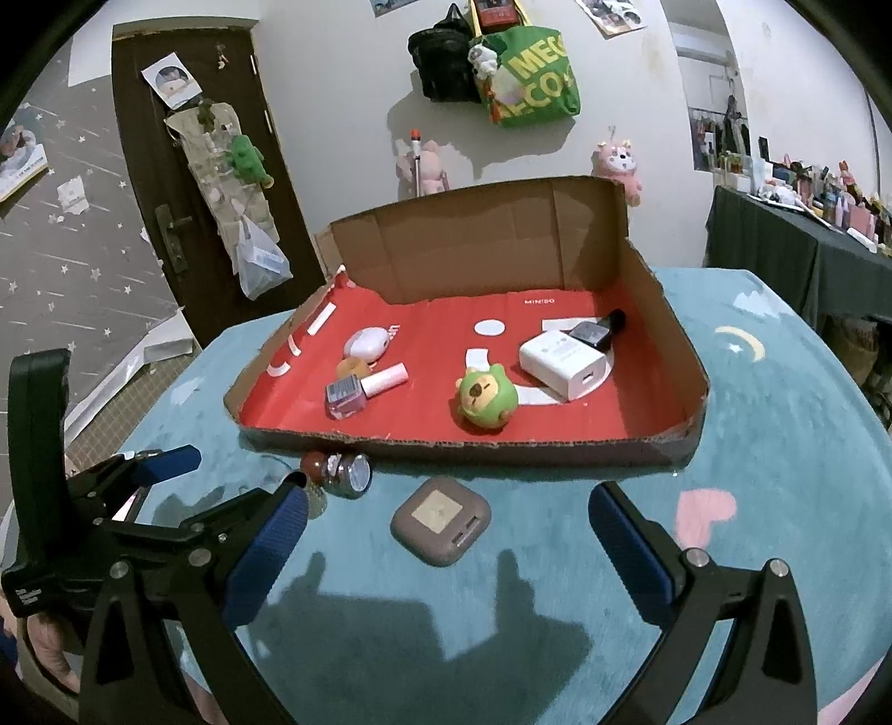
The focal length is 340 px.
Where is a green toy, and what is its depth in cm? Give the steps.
Pixel: (488, 396)
Opposite edges: (459, 401), (517, 394)
Size in pixels = sqrt((517 - 459)**2 + (401 - 394)**2) = 58 px
Actual size ~ 4.1 cm
Distance = focal length * actual size / size in pixels = 340 * 4.1 / 58 = 24.0 cm
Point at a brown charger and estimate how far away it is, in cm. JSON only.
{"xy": [444, 517], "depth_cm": 18.4}
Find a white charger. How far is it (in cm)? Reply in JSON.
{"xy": [565, 363], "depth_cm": 24.6}
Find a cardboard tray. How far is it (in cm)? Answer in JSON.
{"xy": [543, 232], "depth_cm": 34.6}
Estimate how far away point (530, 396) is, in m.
0.264
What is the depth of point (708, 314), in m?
0.299
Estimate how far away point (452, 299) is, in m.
0.424
